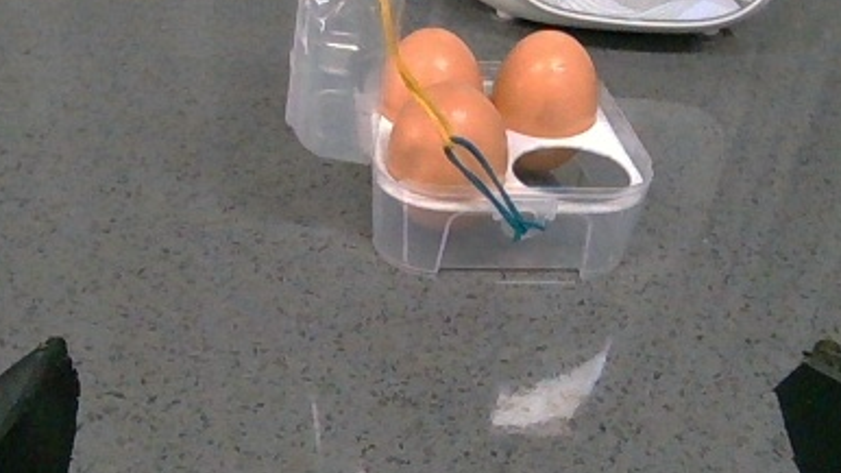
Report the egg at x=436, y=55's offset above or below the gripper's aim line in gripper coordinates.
Down: 5.2 cm

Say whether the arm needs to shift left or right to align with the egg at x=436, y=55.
Right

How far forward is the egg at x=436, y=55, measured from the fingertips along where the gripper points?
Approx. 23.4 cm

